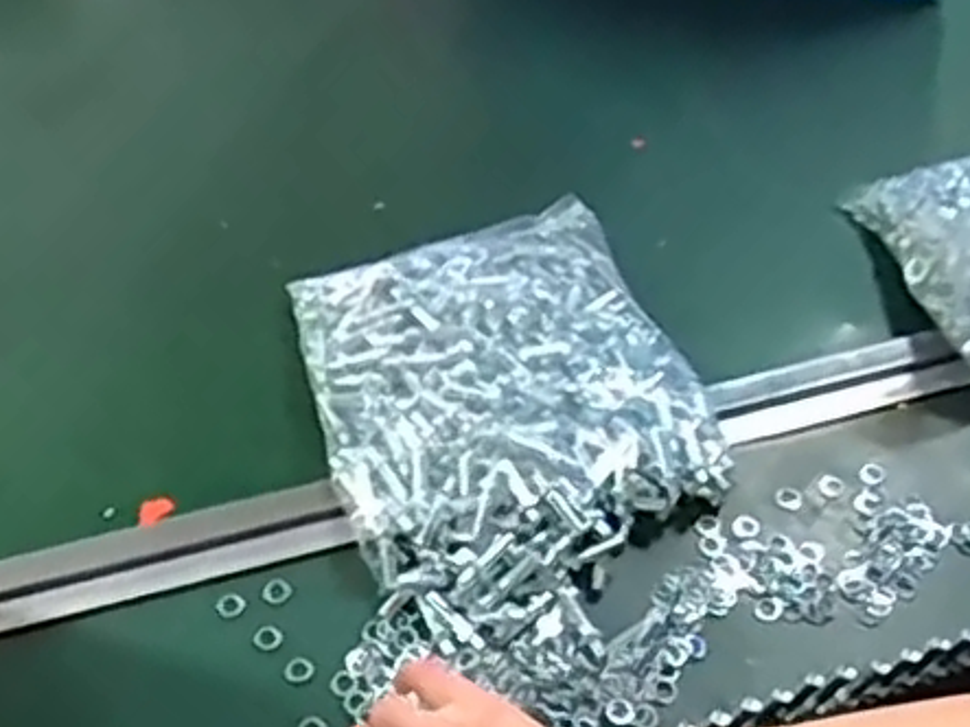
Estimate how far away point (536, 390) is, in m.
0.650
